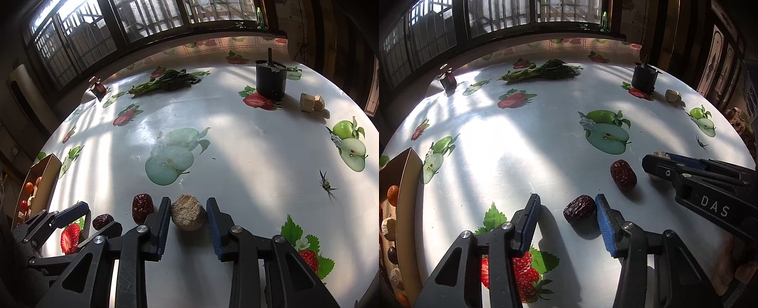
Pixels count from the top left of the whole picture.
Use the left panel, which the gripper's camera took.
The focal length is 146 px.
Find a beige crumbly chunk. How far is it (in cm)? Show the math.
Pixel: (188, 215)
Edges: (176, 198), (199, 228)
Size in the image = √((199 − 176)² + (228 − 198)²) = 38 px
Physical size ≈ 3.0 cm
Distance from the camera = focal length × physical size ÷ size in the image = 146 × 3.0 ÷ 38 = 11.5 cm
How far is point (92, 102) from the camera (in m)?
0.491
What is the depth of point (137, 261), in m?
0.053
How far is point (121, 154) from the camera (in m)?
0.203
